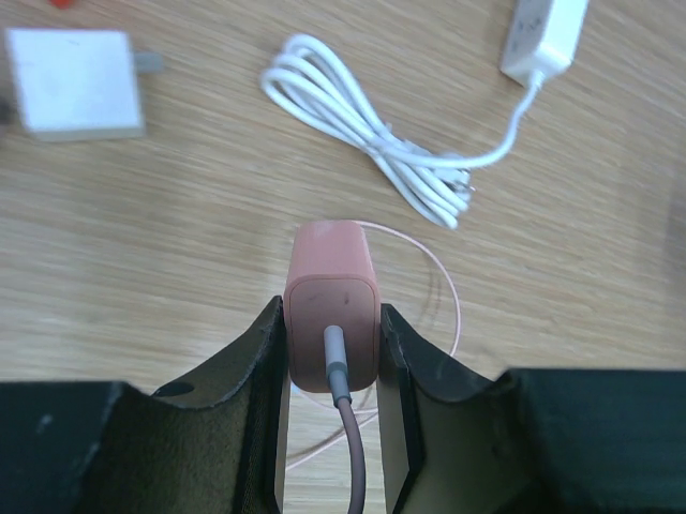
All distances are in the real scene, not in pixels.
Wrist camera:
what is distance between pixel (63,364) and pixel (381,179)
Roughly is fine.
Roughly 24 centimeters.
Along the viewing direction, how far away is pixel (31,181)? Roughly is fine.
It's about 24 centimeters away.
What depth does the camera see pixel (381,179) at? Roughly is fine.
It's about 32 centimeters away.
Camera-to-pixel (282,276) range? Roughly is fine.
Around 29 centimeters.
Which is the closer of the two, pixel (470,273) or pixel (128,86)?
Closer: pixel (128,86)
does pixel (63,364) exceed 51 centimeters in distance from the camera
Yes or no?
No.
Kindly provide the distance between pixel (470,273) and pixel (56,342). Roughly is fine.
It comes to 29 centimeters.
